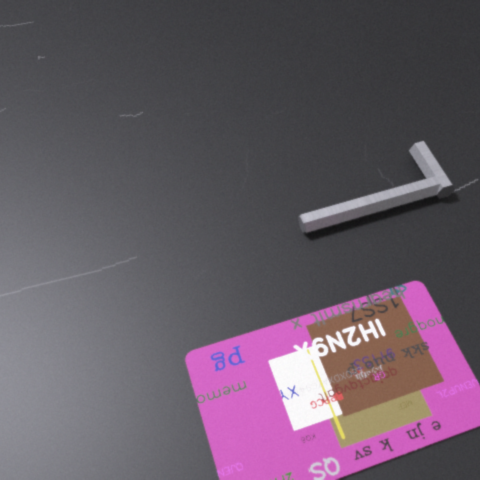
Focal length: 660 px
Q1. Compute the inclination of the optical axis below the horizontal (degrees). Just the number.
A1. 55

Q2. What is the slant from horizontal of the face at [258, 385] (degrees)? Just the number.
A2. 0

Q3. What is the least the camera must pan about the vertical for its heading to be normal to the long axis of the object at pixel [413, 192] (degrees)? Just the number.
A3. 18

